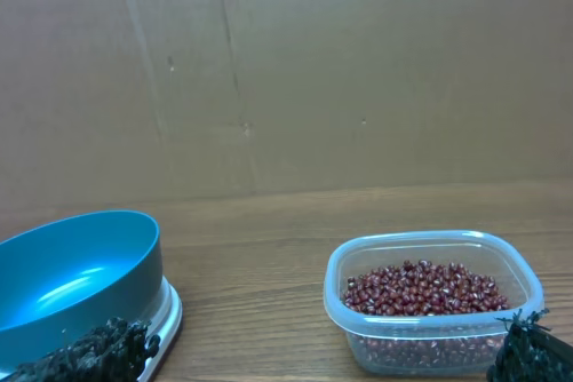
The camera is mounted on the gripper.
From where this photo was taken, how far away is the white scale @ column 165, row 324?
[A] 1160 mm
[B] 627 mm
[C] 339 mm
[C]
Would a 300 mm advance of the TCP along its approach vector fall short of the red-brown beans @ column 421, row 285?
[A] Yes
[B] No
[B]
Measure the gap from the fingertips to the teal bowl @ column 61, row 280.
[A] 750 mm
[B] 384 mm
[B]
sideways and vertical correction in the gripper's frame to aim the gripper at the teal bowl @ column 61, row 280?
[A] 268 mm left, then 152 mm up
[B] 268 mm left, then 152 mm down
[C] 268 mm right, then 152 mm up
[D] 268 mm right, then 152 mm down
[B]
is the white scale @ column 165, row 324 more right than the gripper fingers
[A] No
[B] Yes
[A]
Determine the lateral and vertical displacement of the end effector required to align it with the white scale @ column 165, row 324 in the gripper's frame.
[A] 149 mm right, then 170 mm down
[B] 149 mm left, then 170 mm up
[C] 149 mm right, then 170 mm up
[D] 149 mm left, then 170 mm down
[D]
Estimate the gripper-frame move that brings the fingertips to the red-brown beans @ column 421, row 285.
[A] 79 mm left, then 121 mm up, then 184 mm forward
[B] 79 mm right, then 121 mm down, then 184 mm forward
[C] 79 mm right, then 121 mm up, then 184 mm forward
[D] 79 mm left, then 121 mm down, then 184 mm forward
[B]
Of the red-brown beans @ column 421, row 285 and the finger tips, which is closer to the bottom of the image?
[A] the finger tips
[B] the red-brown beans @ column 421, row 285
[A]
